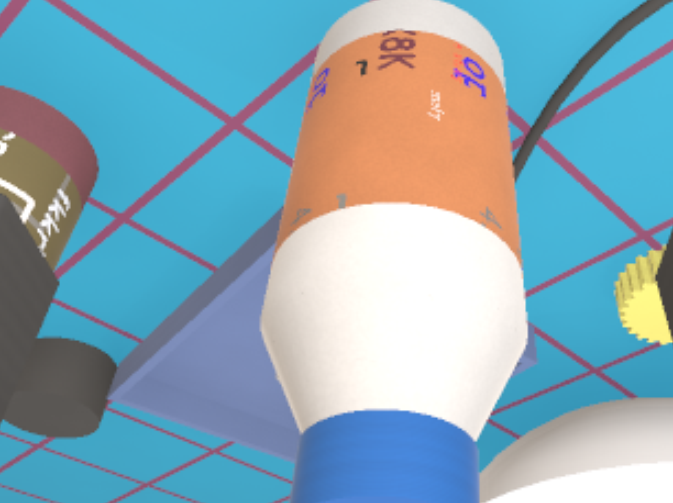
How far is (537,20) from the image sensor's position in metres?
0.172

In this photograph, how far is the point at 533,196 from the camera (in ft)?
0.722

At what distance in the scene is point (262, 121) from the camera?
0.683 ft

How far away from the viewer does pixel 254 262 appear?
234 millimetres

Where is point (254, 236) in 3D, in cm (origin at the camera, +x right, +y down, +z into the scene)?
(-2.6, -0.6, 24.6)

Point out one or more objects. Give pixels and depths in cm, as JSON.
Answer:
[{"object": "cap", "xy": [62, 389], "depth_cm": 29.5}, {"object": "bottle", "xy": [396, 284], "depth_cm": 12.0}]

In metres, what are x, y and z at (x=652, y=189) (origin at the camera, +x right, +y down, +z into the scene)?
(0.096, -0.018, 0.212)

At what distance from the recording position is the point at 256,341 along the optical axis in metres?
0.292

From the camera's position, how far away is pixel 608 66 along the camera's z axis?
0.591 feet

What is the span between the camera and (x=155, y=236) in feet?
0.829

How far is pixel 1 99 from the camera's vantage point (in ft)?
0.674
